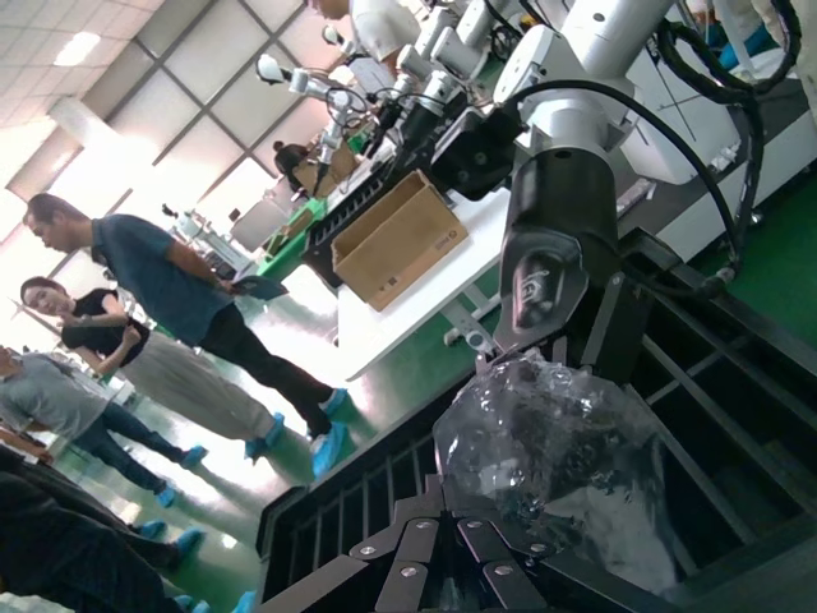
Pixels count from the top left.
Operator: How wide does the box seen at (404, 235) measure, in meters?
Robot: Somewhere near 0.299 m.
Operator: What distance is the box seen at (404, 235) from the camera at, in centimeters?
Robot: Roughly 117.5 cm from the viewpoint.
